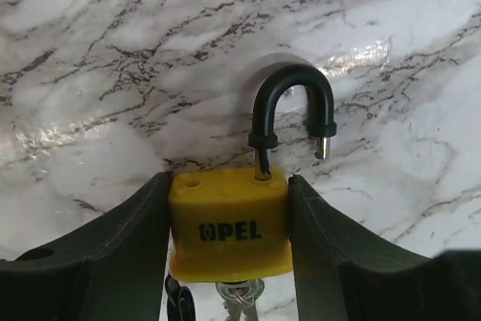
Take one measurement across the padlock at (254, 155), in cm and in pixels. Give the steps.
True size ≈ 8.1 cm
Edge pixels: (214, 281), (283, 66)
Size in the image = √((283 − 214)² + (281 − 66)²) = 226 px
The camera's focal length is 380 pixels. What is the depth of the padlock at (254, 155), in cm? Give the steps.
Depth = focal length × true size ÷ size in the image = 380 × 8.1 ÷ 226 = 13.6 cm
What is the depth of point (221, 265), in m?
0.138
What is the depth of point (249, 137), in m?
0.136
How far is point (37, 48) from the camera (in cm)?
12.4
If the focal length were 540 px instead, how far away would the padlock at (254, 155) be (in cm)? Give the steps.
Depth = focal length × true size ÷ size in the image = 540 × 8.1 ÷ 226 = 19.4 cm
